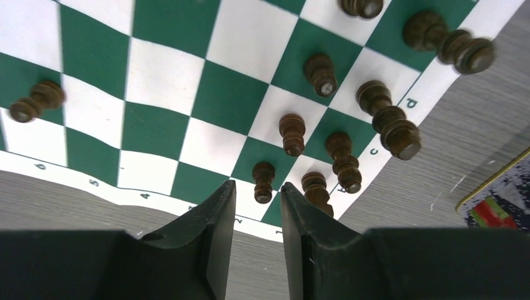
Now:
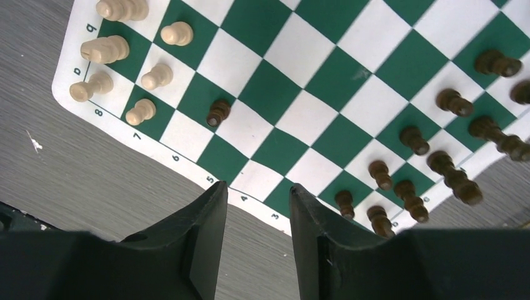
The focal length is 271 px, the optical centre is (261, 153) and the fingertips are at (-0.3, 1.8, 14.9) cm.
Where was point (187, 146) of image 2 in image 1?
[45, 149]
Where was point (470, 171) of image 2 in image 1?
[424, 100]
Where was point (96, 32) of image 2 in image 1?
out of view
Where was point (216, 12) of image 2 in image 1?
out of view
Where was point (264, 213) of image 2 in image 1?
[178, 207]
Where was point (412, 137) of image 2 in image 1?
[314, 71]
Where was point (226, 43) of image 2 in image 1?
out of view
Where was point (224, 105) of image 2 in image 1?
[45, 87]
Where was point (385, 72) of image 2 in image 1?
out of view
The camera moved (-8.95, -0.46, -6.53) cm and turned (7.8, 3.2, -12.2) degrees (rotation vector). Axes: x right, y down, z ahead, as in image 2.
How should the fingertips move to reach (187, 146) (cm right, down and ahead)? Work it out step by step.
In image 1: (45, 149)
Lens distortion: small
Without the rotation = (45, 149) rotated by (-7.8, -3.2, 12.2) degrees = (22, 137)
Parallax in x = 22 - 187 = -165 px
Pixels from centre = 22 - 261 = -239 px
Depth = (focal length × move right - pixels from centre × move ahead) / parallax = (271 × (-8.95) - (-239) × (-6.53)) / (-165) = (-2425.45 - 1560.67) / (-165) = -3986.12 / (-165) = 24.2 cm
Right of the camera = (x - centre x) × depth / focal length = (187 - 261) × 24.2 / 271 = -6.6 cm
Down from the camera = (y - centre y) × depth / focal length = (146 - 153) × 24.2 / 271 = -0.6 cm
From the fingertips = (right, down, depth) - fingertips = (-6.6, -0.6, 24.2) - (-0.3, 1.8, 14.9) = (-6.3, -2.4, 9.3) cm
Between the fingers? no
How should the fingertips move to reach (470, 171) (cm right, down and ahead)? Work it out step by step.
In image 1: (424, 100)
Lens distortion: small
Without the rotation = (424, 100) rotated by (-7.8, -3.2, 12.2) degrees = (406, 171)
Parallax in x = 406 - 470 = -64 px
Pixels from centre = 406 - 261 = 145 px
Depth = (focal length × move right - pixels from centre × move ahead) / parallax = (271 × (-8.95) - 145 × (-6.53)) / (-64) = (-2425.45 - (-946.85)) / (-64) = -1478.6 / (-64) = 23.1 cm
Right of the camera ≈ 18.0 cm
Down from the camera ≈ 1.6 cm
From the fingertips = (right, down, depth) - fingertips = (18.0, 1.6, 23.1) - (-0.3, 1.8, 14.9) = (18.3, -0.2, 8.2) cm
Between the fingers? no
